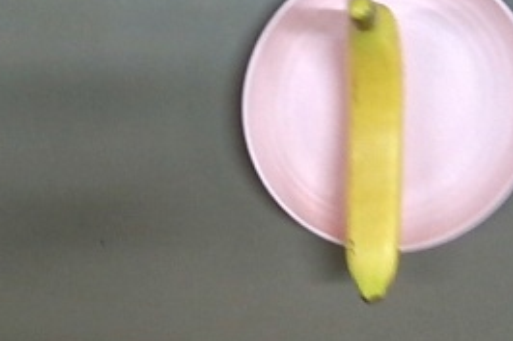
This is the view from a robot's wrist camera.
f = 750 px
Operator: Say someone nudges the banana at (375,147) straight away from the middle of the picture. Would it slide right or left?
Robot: right
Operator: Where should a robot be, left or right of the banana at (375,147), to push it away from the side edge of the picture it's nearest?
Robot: right
